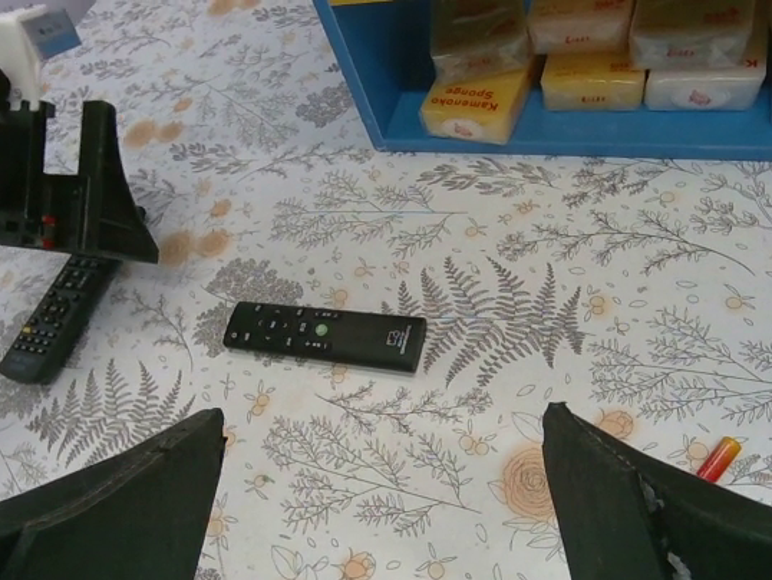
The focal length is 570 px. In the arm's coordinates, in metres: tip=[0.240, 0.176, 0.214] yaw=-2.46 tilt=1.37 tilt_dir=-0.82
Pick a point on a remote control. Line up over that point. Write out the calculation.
Remote control: pixel (376, 340)
Spot straight below the gripper: (489, 544)
Offset right in the image ≈ -0.063 m
Offset up in the image ≈ 0.131 m
Image right, in the arm's axes = (cos(yaw), sin(yaw)) = (cos(-2.46), sin(-2.46)) = (-0.777, -0.630)
Image up, in the arm's axes = (-sin(yaw), cos(yaw)) = (0.630, -0.777)
Move = offset right * image right + offset up * image up = -0.063 * (-0.777, -0.630) + 0.131 * (0.630, -0.777) = (0.131, -0.062) m
New position = tip + move = (0.240, 0.176) + (0.131, -0.062) = (0.371, 0.114) m
Distance to move = sqrt(0.131^2 + (-0.062)^2) = 0.145 m
Lined up before the move (within 0.02 m)? 0.145 >= 0.02, so no
